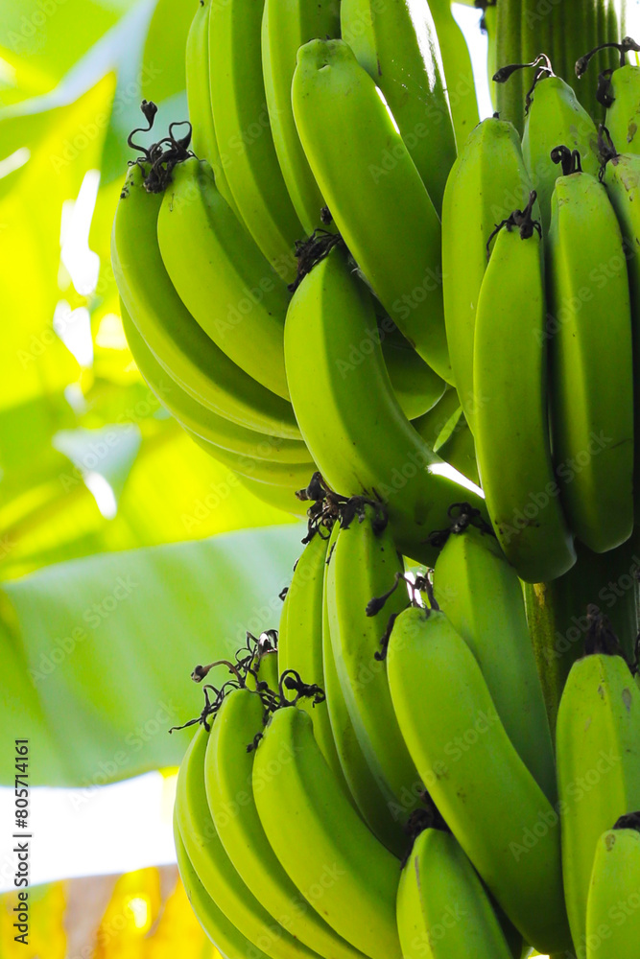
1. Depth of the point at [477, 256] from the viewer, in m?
0.607 m
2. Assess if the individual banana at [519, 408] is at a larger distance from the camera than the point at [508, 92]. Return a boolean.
false
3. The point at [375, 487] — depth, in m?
0.628 m
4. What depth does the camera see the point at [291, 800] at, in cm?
57.9 cm
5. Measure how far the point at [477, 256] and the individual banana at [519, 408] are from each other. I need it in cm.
7.1 cm
